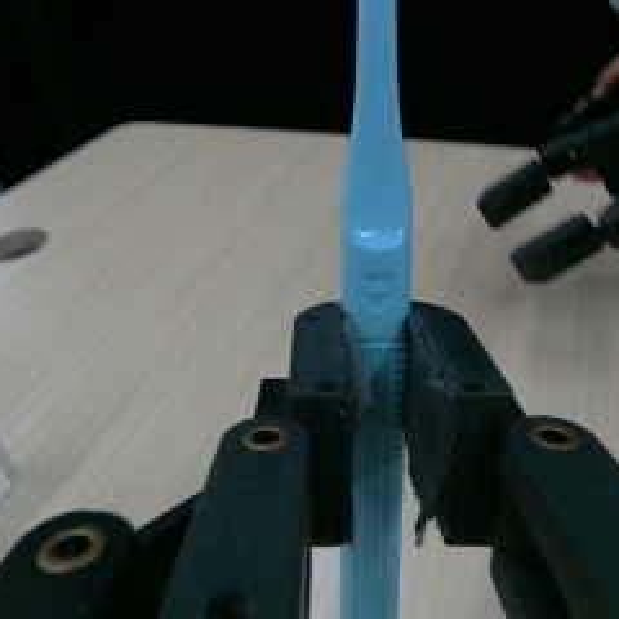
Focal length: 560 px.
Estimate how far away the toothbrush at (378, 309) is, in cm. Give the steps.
Actual span: about 1.1 cm
Edges: (346, 309), (408, 309)
Apparent span = 408 - 346 = 62 px
Depth = focal length * actual span / apparent span = 560 * 1.1 / 62 = 9.9 cm
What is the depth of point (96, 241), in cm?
41.9
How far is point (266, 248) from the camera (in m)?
0.394
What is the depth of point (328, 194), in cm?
45.1
